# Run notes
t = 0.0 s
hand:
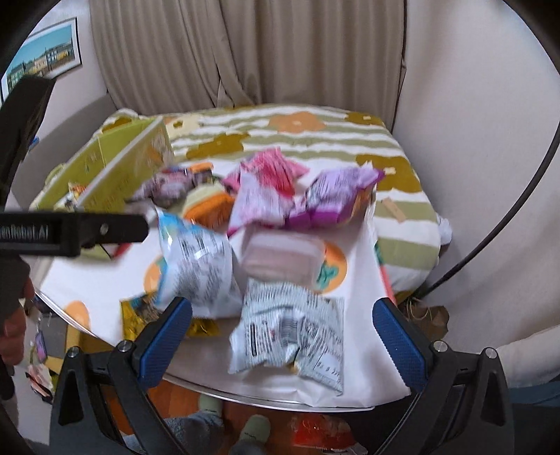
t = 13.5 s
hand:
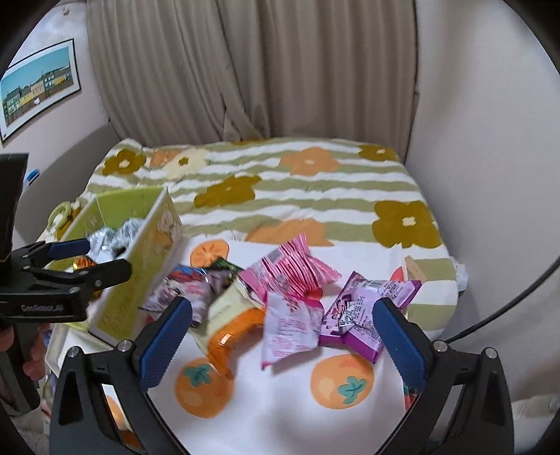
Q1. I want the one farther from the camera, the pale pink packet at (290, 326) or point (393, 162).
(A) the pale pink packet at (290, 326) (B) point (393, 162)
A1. (B) point (393, 162)

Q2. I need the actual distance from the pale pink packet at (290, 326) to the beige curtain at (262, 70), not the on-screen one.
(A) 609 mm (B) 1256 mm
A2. (B) 1256 mm

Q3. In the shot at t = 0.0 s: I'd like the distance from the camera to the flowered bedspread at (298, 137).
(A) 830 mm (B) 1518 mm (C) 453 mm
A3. (A) 830 mm

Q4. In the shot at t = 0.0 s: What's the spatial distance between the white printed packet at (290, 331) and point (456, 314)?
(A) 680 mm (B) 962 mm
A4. (A) 680 mm

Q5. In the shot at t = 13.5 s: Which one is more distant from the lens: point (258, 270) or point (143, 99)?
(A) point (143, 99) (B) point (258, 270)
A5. (A) point (143, 99)

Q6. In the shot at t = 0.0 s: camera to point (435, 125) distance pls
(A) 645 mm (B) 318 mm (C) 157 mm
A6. (A) 645 mm

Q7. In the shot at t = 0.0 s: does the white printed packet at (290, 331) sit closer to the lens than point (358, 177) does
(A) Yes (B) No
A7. (A) Yes

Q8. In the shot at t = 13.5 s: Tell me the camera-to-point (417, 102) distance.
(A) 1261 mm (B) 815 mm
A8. (B) 815 mm

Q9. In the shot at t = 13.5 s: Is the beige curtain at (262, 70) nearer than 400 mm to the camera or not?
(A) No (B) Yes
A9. (A) No

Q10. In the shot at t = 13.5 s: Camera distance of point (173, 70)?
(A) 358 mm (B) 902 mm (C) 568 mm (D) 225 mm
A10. (B) 902 mm

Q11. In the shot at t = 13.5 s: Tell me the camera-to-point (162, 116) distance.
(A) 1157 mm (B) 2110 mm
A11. (A) 1157 mm

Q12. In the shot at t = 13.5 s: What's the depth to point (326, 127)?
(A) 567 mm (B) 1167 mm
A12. (B) 1167 mm

